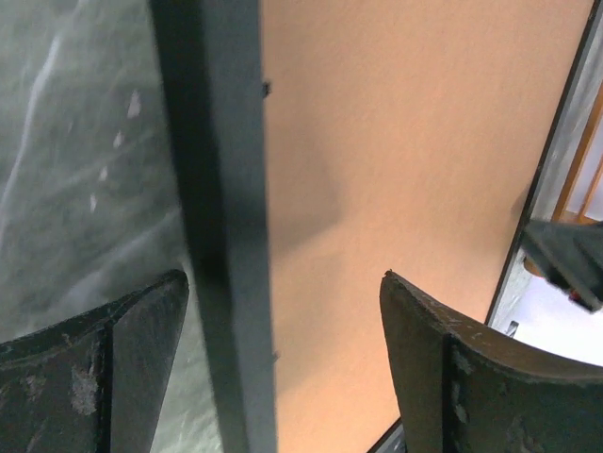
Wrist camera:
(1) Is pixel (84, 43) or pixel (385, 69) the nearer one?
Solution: pixel (84, 43)
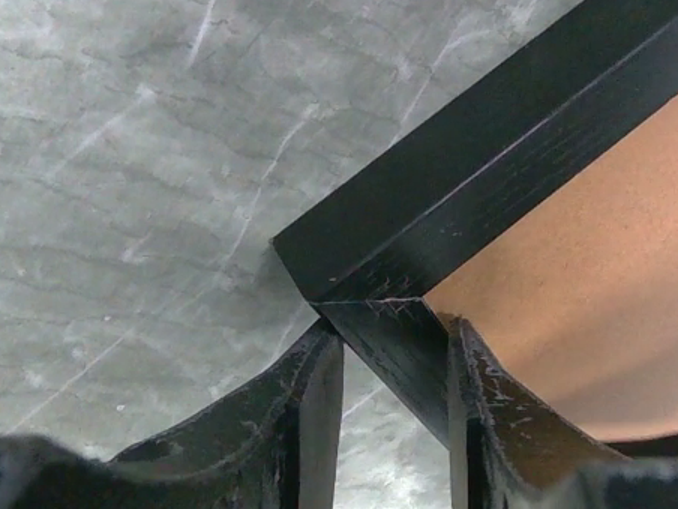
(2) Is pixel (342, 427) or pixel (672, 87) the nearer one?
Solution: pixel (672, 87)
